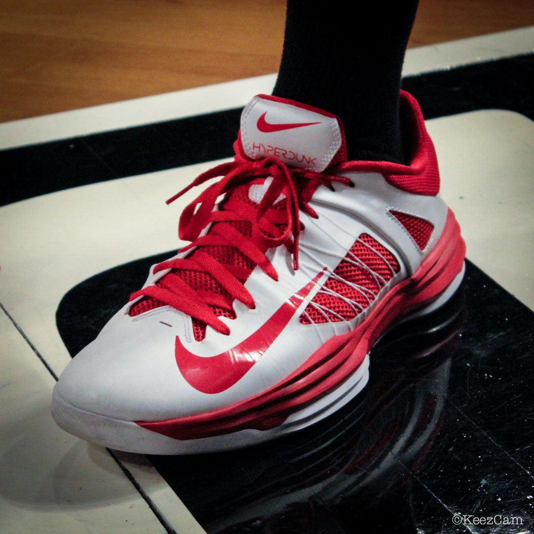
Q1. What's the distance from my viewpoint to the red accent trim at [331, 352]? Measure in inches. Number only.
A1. 21.7

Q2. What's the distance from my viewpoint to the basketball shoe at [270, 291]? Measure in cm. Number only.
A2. 54.3

